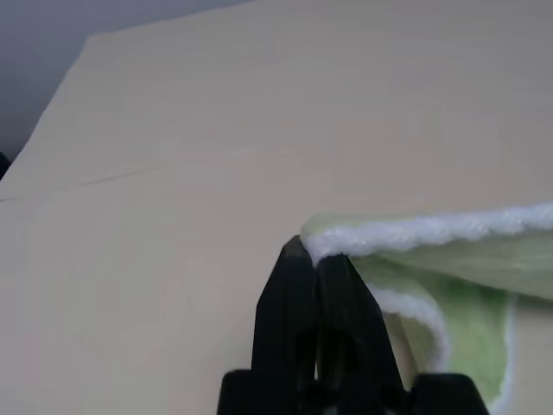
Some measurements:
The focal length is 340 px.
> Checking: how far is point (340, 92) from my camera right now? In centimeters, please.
Roughly 49.8 cm.
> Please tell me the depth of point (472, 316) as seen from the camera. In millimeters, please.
Roughly 211 mm.
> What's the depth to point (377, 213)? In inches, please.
Roughly 13.0 in.
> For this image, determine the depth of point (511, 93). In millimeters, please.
Roughly 444 mm.
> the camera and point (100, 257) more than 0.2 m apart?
Yep.
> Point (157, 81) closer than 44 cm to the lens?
Nope.
